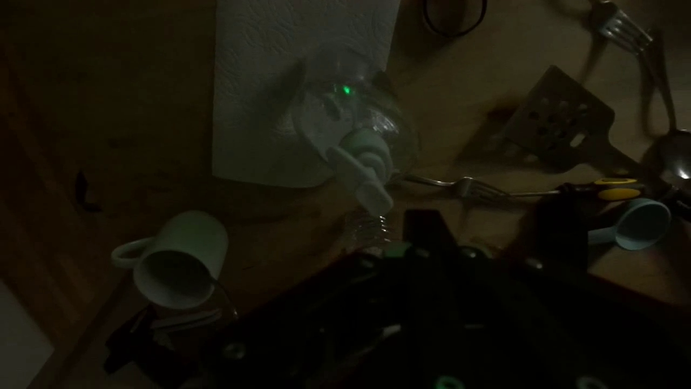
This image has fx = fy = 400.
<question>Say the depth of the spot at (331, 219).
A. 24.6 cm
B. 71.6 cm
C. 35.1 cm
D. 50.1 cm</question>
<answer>D</answer>
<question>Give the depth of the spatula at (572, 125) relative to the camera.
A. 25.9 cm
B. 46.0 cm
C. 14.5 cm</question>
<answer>B</answer>
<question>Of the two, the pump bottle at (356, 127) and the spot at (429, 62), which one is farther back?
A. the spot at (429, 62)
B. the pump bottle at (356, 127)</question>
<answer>A</answer>
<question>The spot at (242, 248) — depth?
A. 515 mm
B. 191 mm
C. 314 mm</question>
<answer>A</answer>
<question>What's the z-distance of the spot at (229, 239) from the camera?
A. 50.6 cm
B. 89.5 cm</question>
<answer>A</answer>
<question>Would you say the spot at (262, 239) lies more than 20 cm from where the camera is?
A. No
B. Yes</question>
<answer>B</answer>
